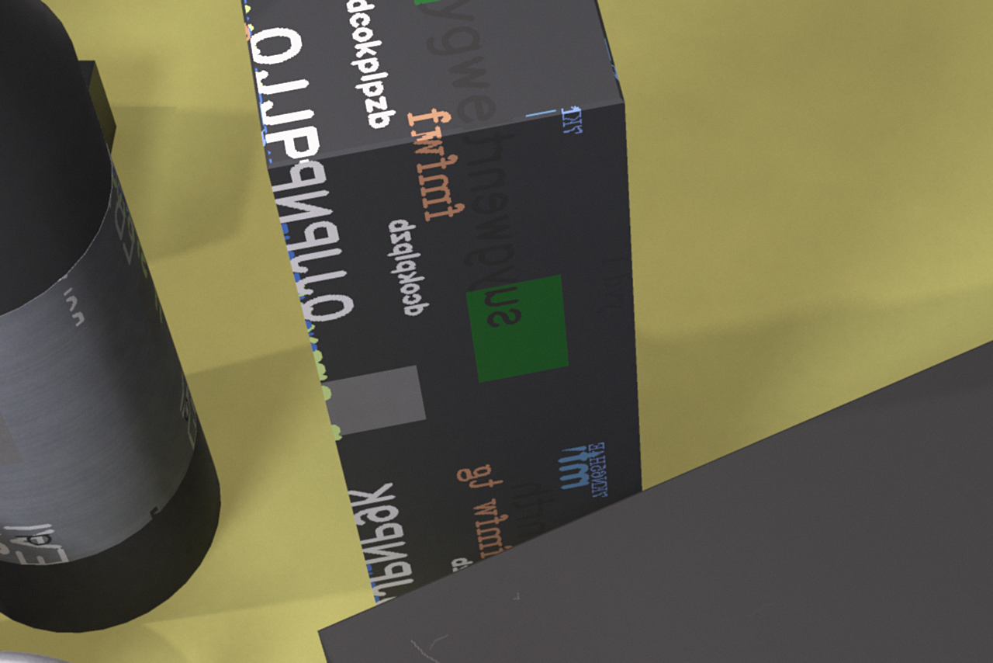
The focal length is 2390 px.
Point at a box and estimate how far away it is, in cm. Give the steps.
Pixel: (457, 263)
Edges: (301, 303), (631, 251)
Apparent size = √((631 − 301)² + (303 − 251)²) = 334 px
True size ≈ 7.4 cm
Distance = focal length × true size ÷ apparent size = 2390 × 7.4 ÷ 334 = 53.0 cm
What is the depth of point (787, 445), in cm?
58.9
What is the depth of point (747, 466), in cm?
58.7
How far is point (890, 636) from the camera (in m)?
0.559
